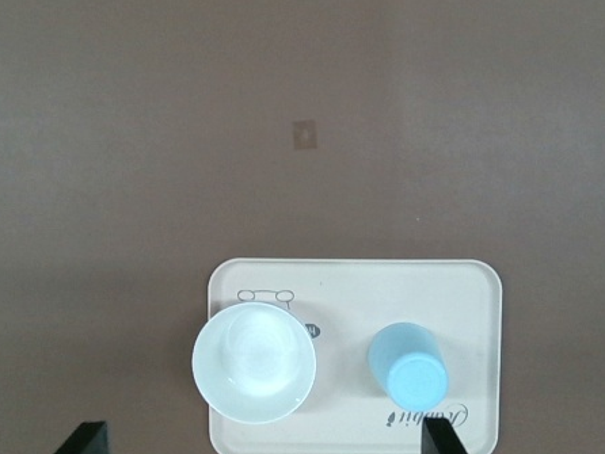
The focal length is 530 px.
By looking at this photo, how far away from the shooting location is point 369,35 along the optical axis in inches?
21.35

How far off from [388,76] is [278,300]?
10.22 inches

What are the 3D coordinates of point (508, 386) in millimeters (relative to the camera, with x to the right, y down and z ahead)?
(219, 171, 557)

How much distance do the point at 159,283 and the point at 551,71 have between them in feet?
1.527

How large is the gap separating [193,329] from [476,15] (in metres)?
0.442

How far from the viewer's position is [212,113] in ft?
1.801

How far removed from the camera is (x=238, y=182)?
55.2 cm

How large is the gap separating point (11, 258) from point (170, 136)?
8.51 inches

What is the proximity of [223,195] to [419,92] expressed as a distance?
0.231m

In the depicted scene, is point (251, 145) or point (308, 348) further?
point (251, 145)

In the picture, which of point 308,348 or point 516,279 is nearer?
point 308,348

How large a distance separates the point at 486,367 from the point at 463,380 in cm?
2.7

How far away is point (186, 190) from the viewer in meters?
0.553

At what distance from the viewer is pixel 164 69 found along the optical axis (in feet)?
1.797

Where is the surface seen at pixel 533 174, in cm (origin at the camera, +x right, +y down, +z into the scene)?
(24.1, -5.5, 54.6)

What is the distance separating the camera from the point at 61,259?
0.558 m

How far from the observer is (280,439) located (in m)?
0.561

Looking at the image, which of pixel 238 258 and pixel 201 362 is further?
pixel 238 258

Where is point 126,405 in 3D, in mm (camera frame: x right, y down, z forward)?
(-190, 193, 564)

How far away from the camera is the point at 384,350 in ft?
1.669

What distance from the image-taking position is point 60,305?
56.0cm
